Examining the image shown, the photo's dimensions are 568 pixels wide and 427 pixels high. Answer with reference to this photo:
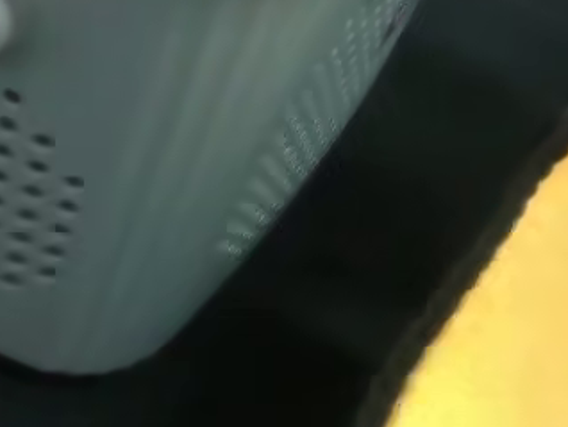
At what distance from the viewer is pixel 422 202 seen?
50.2 cm

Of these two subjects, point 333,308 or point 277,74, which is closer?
point 277,74

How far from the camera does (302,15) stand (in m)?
0.26

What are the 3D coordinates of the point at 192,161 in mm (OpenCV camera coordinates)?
(-25, -14, 293)

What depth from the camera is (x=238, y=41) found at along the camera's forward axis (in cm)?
25.7

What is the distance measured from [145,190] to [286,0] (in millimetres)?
74

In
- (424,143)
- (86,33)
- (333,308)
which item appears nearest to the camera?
(86,33)

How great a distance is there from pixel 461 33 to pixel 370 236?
0.18 meters

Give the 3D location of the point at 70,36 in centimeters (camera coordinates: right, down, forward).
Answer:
(-4.9, -4.1, 25.2)

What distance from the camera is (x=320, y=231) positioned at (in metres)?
0.47

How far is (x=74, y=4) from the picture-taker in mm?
245

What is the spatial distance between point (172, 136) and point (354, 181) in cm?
22.6

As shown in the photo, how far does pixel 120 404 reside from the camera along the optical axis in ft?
1.25

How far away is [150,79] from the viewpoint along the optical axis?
26.1 cm

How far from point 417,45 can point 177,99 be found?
337 mm

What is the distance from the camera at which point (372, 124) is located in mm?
527

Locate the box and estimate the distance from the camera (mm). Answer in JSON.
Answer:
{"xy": [125, 133], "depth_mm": 275}

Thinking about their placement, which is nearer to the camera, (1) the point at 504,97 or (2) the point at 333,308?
(2) the point at 333,308
